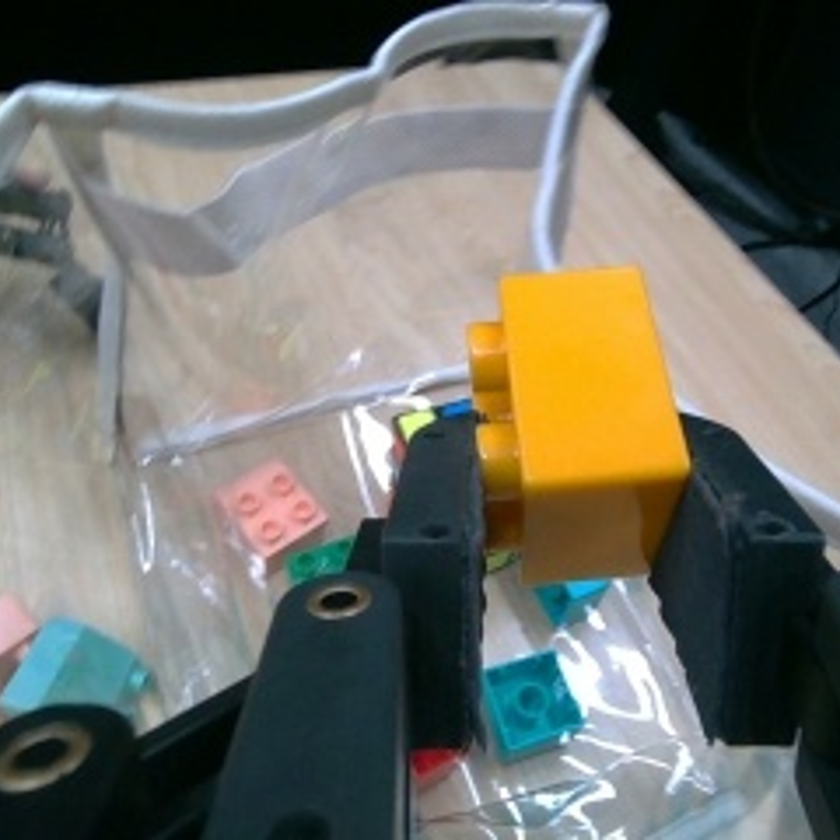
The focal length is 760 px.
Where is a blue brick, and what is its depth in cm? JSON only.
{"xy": [537, 712], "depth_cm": 28.9}
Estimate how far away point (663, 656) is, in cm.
33.2
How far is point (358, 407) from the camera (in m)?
0.38
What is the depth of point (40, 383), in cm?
36.1
